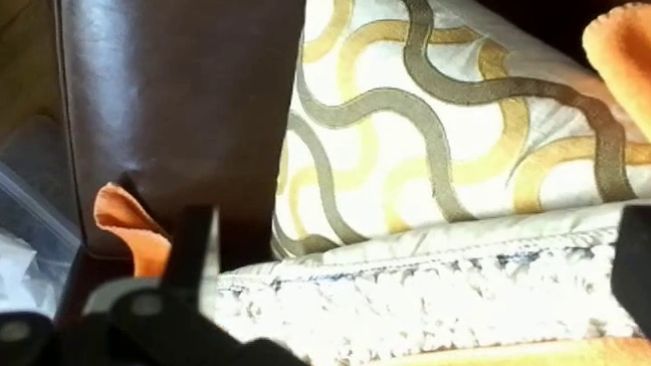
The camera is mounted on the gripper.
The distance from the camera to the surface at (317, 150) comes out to 27 inches.
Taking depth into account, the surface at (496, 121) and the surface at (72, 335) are 20 inches apart.
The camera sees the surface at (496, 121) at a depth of 23 inches.
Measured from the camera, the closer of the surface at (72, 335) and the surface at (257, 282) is the surface at (72, 335).
